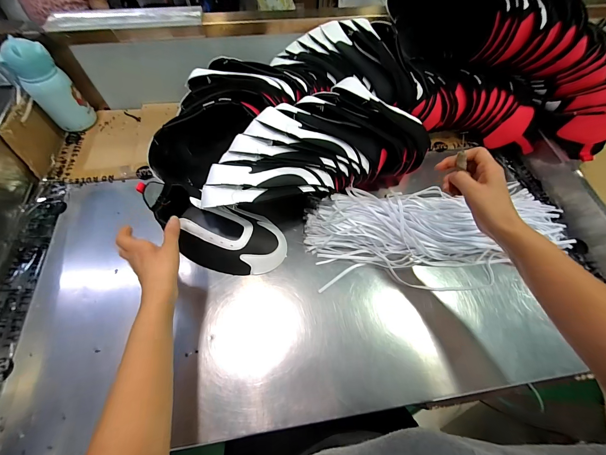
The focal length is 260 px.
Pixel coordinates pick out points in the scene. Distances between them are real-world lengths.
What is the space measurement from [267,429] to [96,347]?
301 mm

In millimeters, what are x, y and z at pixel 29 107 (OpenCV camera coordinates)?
(-577, -254, 552)

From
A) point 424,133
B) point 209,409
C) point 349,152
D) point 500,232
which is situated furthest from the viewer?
point 424,133

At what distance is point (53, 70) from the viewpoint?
1.738ft

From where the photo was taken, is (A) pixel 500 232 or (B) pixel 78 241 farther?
(B) pixel 78 241

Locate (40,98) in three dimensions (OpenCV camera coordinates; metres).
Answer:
(-0.559, -0.274, 0.556)

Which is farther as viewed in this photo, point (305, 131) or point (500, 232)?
point (305, 131)

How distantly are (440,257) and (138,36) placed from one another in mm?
765

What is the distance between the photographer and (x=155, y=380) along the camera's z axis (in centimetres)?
31.0

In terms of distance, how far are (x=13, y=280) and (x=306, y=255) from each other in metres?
0.524

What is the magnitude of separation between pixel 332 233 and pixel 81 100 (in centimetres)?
64.4

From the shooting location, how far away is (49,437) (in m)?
0.367

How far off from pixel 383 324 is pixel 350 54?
528 mm

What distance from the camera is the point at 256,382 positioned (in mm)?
411

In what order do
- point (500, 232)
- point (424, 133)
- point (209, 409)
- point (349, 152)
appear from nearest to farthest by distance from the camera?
1. point (500, 232)
2. point (209, 409)
3. point (349, 152)
4. point (424, 133)

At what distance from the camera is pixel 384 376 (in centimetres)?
41.6

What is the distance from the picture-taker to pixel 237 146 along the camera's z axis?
46.4 centimetres

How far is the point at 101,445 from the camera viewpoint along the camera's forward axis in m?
0.262

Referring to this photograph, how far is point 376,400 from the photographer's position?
15.85 inches

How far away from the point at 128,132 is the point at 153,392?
596mm

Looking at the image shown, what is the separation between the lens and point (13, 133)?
504mm

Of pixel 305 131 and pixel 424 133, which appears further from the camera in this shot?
pixel 424 133

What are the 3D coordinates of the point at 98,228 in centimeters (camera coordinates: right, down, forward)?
(-40.6, 0.2, 51.9)
